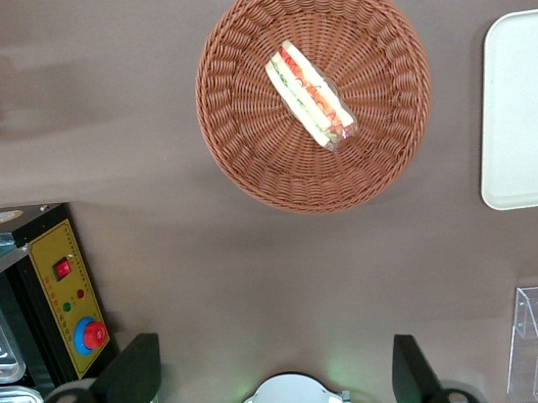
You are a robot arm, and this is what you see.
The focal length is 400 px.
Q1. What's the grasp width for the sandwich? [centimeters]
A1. 5.1 cm.

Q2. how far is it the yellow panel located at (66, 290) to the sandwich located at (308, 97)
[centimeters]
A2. 46.2 cm.

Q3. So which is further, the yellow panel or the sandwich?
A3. The yellow panel.

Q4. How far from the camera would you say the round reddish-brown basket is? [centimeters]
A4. 55.2 cm.

